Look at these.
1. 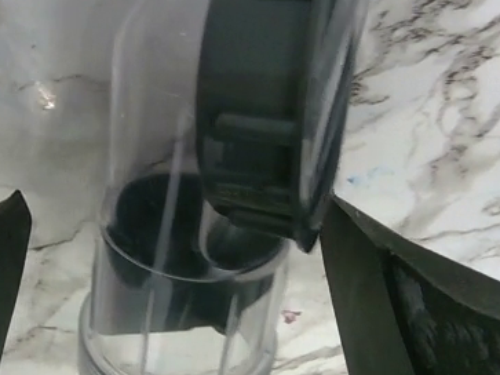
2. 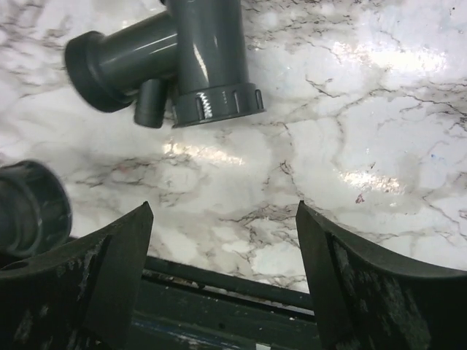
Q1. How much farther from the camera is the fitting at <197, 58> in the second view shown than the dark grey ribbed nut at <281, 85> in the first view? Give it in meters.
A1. 0.088m

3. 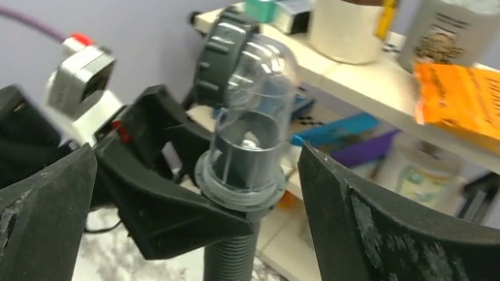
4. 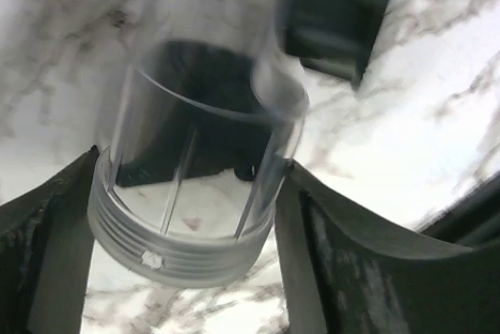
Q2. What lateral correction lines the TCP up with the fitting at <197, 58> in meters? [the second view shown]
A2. Left 0.017m

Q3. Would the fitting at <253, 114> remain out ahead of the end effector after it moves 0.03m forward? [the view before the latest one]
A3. Yes

